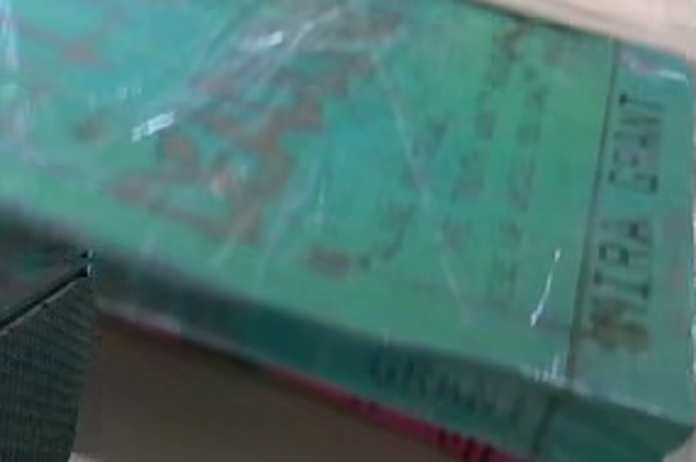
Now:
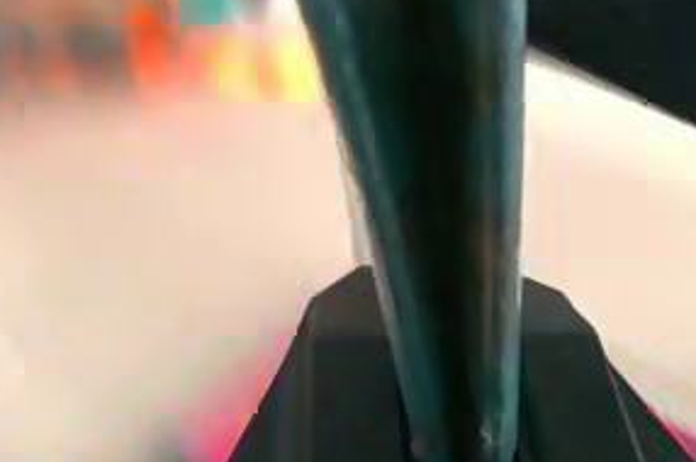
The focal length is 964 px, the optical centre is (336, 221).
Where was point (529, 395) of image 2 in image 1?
on the gripper
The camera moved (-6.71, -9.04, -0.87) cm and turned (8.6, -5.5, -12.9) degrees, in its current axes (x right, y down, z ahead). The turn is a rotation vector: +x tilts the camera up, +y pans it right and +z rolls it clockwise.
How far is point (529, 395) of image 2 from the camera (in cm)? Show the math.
In image 1: it moves with the camera, so can't triangulate
Depth ~ 6.8 cm
